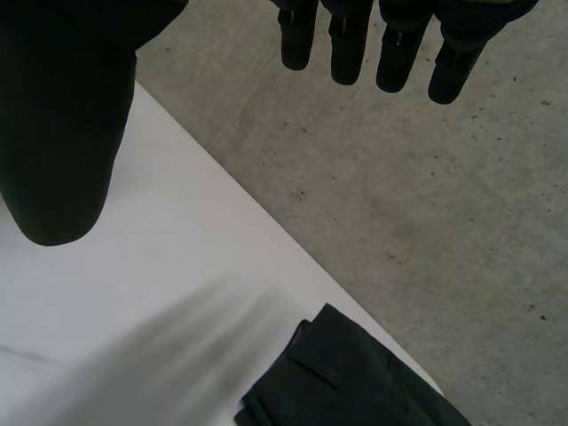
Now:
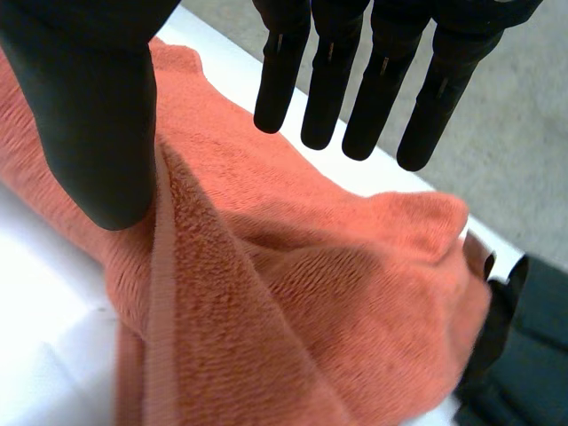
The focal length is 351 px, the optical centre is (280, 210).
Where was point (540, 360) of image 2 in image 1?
[289, 377]
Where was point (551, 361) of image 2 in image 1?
[296, 377]
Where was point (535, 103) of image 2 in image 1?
[366, 186]
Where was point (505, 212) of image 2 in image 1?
[343, 265]
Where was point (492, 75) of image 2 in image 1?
[340, 160]
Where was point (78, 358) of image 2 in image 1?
out of view
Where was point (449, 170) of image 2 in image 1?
[306, 227]
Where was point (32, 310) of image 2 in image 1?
out of view
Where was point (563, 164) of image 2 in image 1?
[381, 234]
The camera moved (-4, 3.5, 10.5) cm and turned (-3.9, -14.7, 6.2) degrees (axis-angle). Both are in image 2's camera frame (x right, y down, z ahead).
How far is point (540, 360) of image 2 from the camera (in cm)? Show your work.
Match in image 1: (289, 377)
Lens distortion: small
Without the rotation = (289, 377) rotated by (3.9, 14.7, -6.2) degrees = (397, 349)
Shift in x = 397 − 540 = -143 px
Pixels from centre = 397 − 280 = 117 px
Depth = (focal length × move right − pixels from centre × move ahead) ÷ shift = (351 × (-4) − 117 × 10.5) ÷ (-143) = (-1404 − 1228.5) ÷ (-143) = -2632.5 ÷ (-143) = 18.4 cm
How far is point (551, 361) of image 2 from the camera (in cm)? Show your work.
Match in image 1: (296, 377)
Lens distortion: small
Without the rotation = (296, 377) rotated by (3.9, 14.7, -6.2) degrees = (405, 349)
Shift in x = 405 − 551 = -146 px
Pixels from centre = 405 − 280 = 125 px
Depth = (focal length × move right − pixels from centre × move ahead) ÷ shift = (351 × (-4) − 125 × 10.5) ÷ (-146) = (-1404 − 1312.5) ÷ (-146) = -2716.5 ÷ (-146) = 18.6 cm
